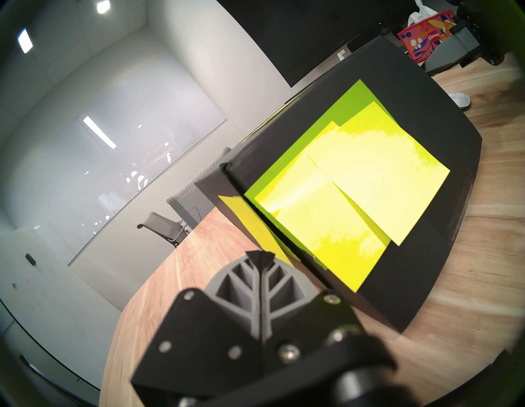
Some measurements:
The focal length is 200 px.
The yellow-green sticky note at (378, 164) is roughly 7.8 cm across.
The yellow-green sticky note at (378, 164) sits 12.9 cm from the camera.
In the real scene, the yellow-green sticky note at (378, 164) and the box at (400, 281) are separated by 7.7 cm, point to point.
